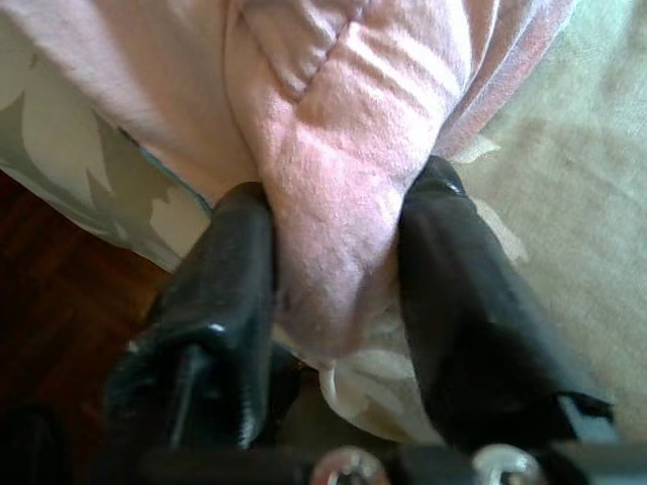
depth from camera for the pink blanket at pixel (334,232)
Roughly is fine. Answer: 0.07 m
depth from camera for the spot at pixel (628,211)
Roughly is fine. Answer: 0.09 m
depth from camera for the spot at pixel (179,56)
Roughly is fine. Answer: 0.09 m
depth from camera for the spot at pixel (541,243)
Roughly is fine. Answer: 0.09 m
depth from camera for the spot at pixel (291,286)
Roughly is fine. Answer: 0.08 m
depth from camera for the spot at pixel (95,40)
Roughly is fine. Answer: 0.09 m
